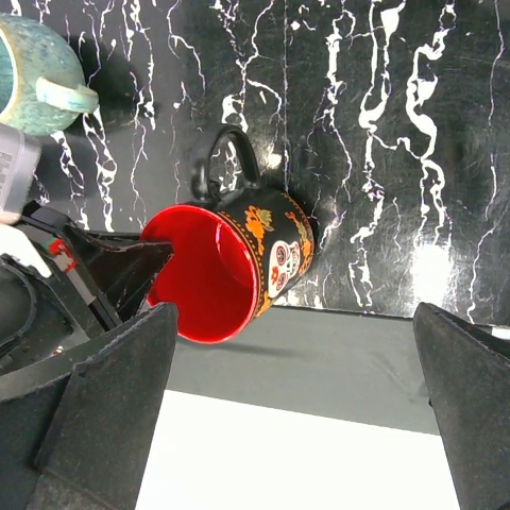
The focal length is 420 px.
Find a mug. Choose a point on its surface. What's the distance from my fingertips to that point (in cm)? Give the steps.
Where the fingertips would meet: pixel (294, 313), depth ≈ 14.9 cm
Mug: pixel (242, 243), depth ≈ 27.8 cm
Forward = object depth − fingertip depth = 27.8 − 14.9 = 12.9 cm
Right of the fingertips ≈ -3.6 cm
Down from the fingertips ≈ -3.0 cm
Total distance = √(forward² + right² + down²) = √(12.9² + (-3.6)² + (-3.0)²) = 13.7 cm
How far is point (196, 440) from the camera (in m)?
0.499
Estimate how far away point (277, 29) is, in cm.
36.1
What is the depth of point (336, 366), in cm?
42.0
